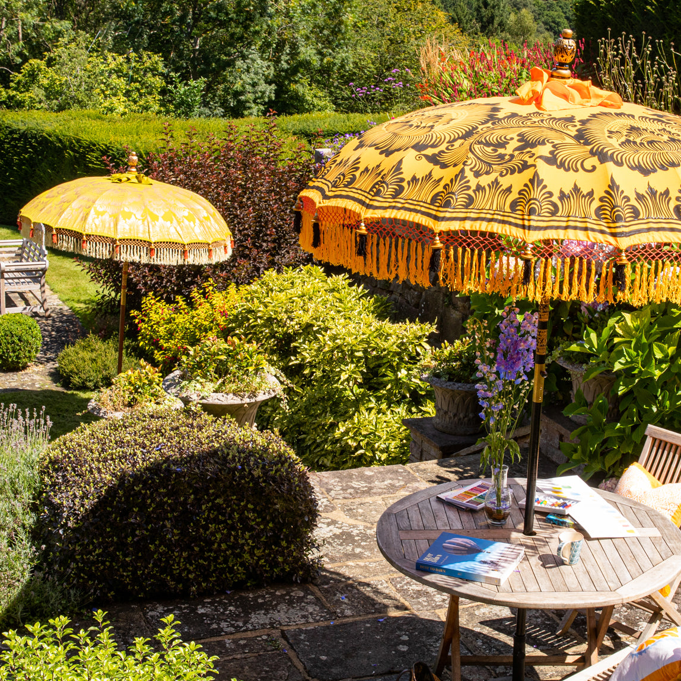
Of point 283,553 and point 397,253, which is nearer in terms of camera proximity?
point 397,253

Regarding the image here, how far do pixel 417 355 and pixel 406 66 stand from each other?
19185 millimetres

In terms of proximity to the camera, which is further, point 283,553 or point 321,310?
point 321,310

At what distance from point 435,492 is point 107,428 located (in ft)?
6.76

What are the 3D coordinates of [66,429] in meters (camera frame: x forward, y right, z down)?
(7.78, -2.85, 0.92)

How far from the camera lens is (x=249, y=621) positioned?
145 inches

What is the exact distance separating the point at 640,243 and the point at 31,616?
126 inches

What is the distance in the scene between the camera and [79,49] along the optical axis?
833 inches

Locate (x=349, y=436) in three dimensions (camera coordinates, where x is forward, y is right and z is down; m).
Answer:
(6.88, 0.08, 0.88)

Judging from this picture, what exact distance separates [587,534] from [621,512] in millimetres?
329

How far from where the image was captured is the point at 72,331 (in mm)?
10803

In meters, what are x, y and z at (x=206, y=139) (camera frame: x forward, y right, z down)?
(10.92, -1.97, -2.96)

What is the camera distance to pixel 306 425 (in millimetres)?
7193

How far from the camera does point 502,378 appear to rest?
3.01m

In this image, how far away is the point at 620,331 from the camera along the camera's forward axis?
4705mm

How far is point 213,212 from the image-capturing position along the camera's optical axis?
6318mm

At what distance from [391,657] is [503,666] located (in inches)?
20.0

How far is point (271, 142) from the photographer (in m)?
10.4

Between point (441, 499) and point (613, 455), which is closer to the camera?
point (441, 499)

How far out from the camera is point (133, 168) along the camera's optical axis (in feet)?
20.9

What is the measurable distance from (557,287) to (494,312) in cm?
376

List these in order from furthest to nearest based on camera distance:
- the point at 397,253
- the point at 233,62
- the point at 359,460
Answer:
the point at 233,62, the point at 359,460, the point at 397,253

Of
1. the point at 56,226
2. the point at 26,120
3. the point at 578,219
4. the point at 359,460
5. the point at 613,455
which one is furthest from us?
the point at 26,120
